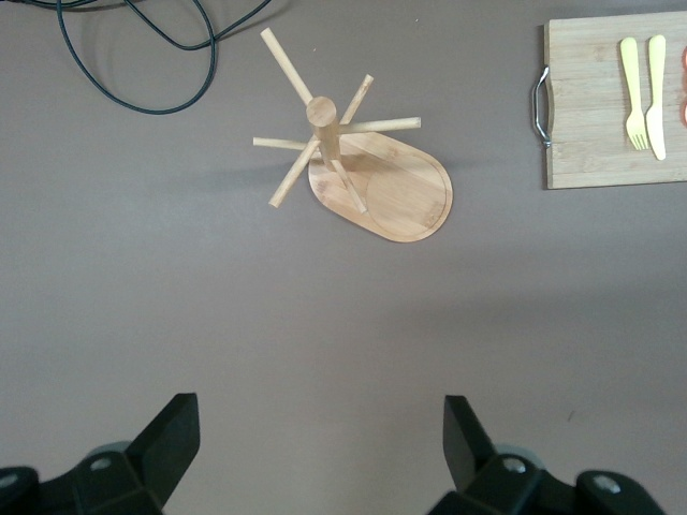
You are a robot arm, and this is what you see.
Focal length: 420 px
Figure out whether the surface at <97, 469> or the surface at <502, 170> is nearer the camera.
The surface at <97, 469>
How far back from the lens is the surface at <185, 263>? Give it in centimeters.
Around 62.9 cm
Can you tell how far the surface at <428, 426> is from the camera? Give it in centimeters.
Around 65.2 cm
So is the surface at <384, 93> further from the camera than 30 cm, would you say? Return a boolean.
True
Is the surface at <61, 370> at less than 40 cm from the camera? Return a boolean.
False
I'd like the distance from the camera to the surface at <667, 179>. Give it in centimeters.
Around 60.8 cm
